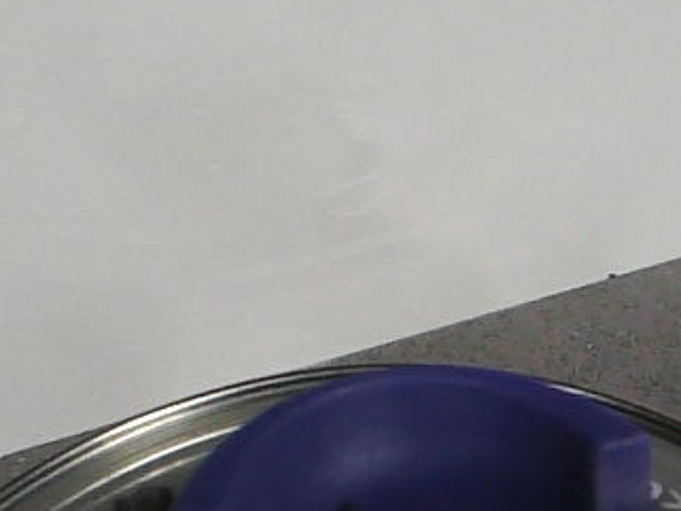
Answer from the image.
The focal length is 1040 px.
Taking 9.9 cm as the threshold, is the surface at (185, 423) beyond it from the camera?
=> yep
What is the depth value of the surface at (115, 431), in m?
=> Estimated at 0.210 m.
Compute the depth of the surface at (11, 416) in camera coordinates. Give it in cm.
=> Depth: 40.1 cm.
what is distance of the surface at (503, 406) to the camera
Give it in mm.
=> Looks like 118 mm.
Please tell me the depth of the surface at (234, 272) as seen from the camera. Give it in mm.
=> Somewhere near 409 mm.
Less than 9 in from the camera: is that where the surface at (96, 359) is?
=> nope
